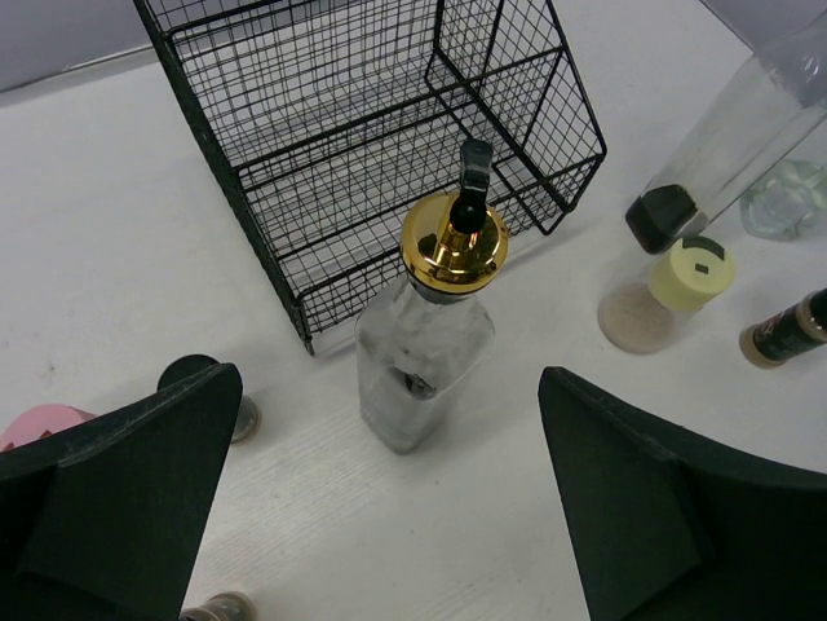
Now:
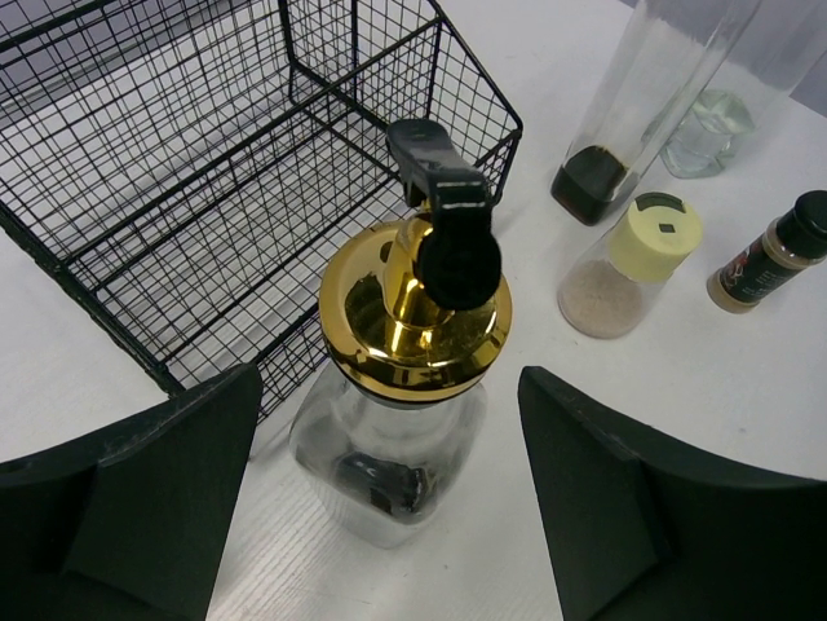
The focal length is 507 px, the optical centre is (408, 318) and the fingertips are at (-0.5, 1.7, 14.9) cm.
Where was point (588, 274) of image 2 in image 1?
[630, 293]
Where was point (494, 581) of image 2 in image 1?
[470, 507]
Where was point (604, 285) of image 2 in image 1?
[642, 306]
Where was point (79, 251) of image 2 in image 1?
[238, 167]
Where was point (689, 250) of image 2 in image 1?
[716, 292]
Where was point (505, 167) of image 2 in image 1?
[584, 182]
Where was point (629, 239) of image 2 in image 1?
[666, 270]
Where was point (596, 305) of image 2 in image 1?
[629, 321]
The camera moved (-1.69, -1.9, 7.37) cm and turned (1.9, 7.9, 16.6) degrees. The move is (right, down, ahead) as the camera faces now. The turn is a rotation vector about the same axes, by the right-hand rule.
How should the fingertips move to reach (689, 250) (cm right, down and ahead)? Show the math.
Same point in image 1: (716, 292)
Lens distortion: small
With the camera's turn undone = (716, 292) rotated by (-1.9, -7.9, -16.6) degrees = (611, 239)
Disparity in x = 611 - 689 = -78 px
Pixels from centre = 611 - 408 = 203 px
Depth = (focal length × move right - pixels from centre × move ahead) / disparity = (507 × (-1.69) - 203 × 7.37) / (-78) = (-856.83 - 1496.11) / (-78) = -2352.94 / (-78) = 30.2 cm
Right of the camera ≈ 16.9 cm
Down from the camera ≈ -4.1 cm
From the fingertips = (right, down, depth) - fingertips = (16.9, -4.1, 30.2) - (-0.5, 1.7, 14.9) = (17.4, -5.8, 15.3) cm
Between the fingers? no
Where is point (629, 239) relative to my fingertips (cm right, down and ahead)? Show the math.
Same point in image 1: (666, 270)
Lens distortion: small
With the camera's turn undone = (666, 270) rotated by (-1.9, -7.9, -16.6) degrees = (563, 231)
Disparity in x = 563 - 629 = -66 px
Pixels from centre = 563 - 408 = 155 px
Depth = (focal length × move right - pixels from centre × move ahead) / disparity = (507 × (-1.69) - 155 × 7.37) / (-66) = (-856.83 - 1142.35) / (-66) = -1999.18 / (-66) = 30.3 cm
Right of the camera ≈ 13.4 cm
Down from the camera ≈ -4.7 cm
From the fingertips = (right, down, depth) - fingertips = (13.4, -4.7, 30.3) - (-0.5, 1.7, 14.9) = (13.9, -6.4, 15.4) cm
Between the fingers? no
